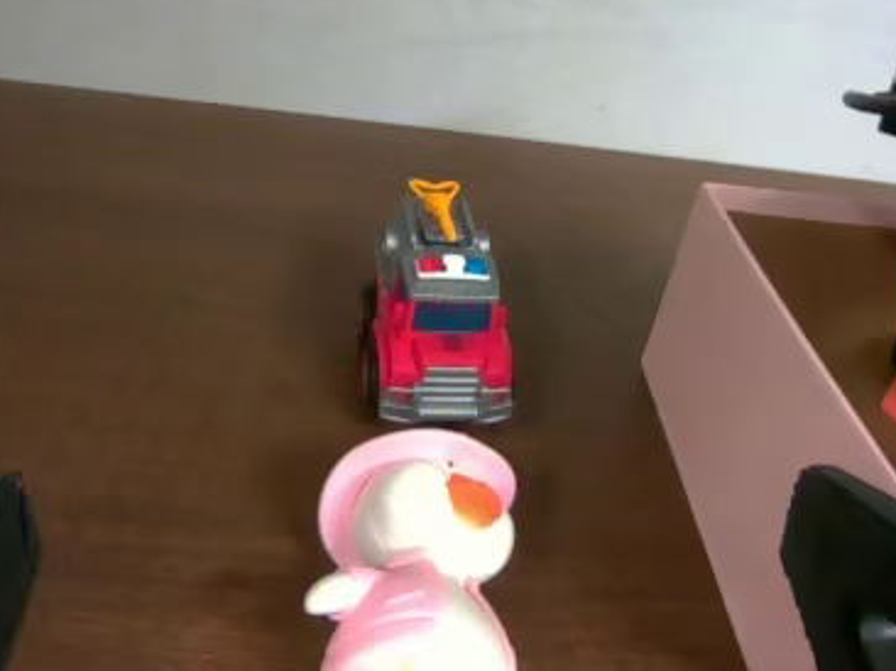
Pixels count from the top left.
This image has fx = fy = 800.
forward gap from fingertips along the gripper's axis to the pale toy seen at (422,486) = 0.120 m.
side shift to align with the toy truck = Right: 0.010 m.
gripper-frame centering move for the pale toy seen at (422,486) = Right: 0.003 m, down: 0.111 m.
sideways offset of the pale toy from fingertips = Right: 0.003 m.
